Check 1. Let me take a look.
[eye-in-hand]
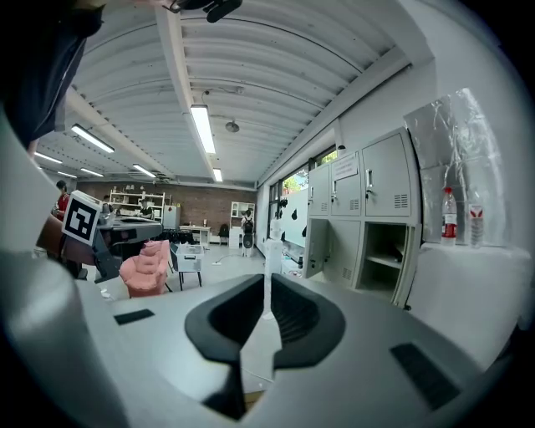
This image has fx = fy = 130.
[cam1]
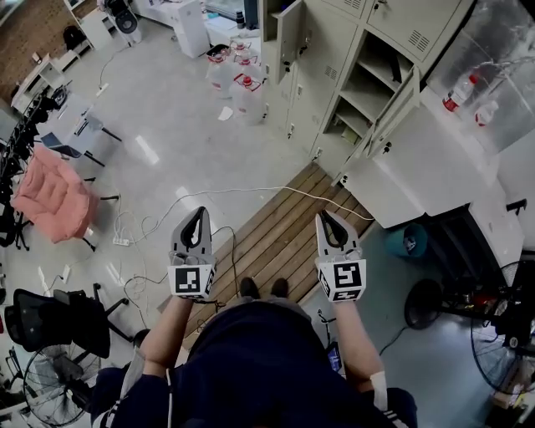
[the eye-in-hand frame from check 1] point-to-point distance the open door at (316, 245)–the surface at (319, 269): 0.7 feet
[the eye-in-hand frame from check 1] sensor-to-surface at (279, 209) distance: 12.8 feet
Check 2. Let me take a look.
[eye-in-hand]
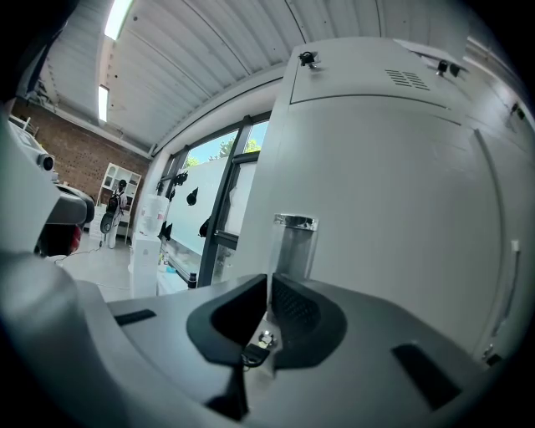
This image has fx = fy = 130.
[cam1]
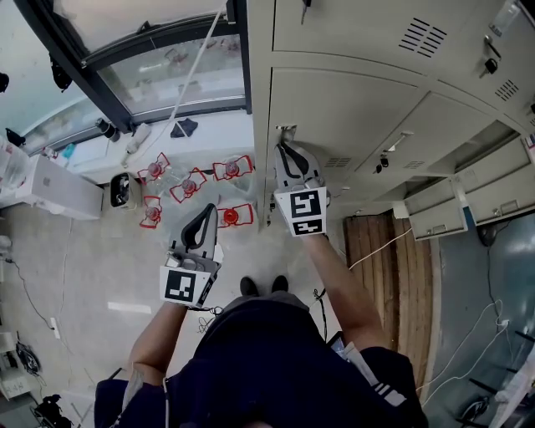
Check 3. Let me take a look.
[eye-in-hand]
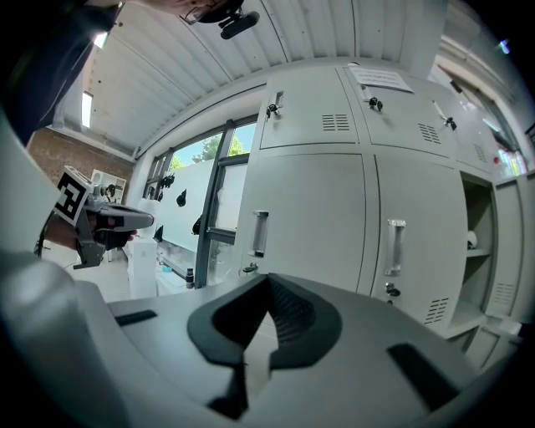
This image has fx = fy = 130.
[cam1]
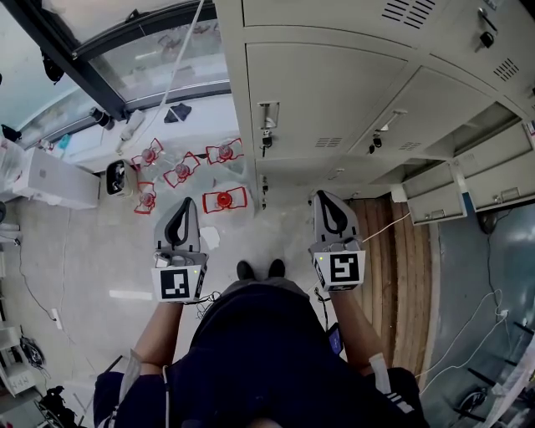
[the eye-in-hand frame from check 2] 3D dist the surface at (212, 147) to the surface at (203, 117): 1.6 feet
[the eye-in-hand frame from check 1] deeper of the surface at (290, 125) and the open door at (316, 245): The surface at (290, 125)
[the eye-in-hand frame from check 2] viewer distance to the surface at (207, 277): 3.8 feet
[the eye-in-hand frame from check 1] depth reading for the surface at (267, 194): 15.7 feet
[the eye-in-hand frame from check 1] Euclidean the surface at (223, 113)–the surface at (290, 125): 3.6 feet
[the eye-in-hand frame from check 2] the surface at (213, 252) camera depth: 3.9 feet
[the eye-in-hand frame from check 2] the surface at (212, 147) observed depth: 5.8 feet
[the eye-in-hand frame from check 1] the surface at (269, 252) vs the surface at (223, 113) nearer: The surface at (223, 113)
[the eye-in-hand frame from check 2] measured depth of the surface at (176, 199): 6.2 feet
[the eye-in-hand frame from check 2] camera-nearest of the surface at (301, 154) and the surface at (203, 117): The surface at (301, 154)
